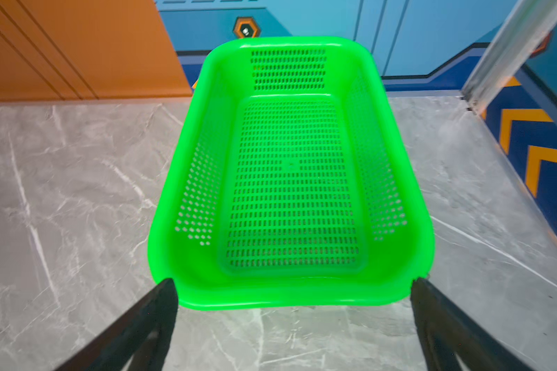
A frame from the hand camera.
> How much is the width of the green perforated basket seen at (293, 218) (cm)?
About 26.3 cm
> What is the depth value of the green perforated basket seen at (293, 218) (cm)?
About 32.6 cm
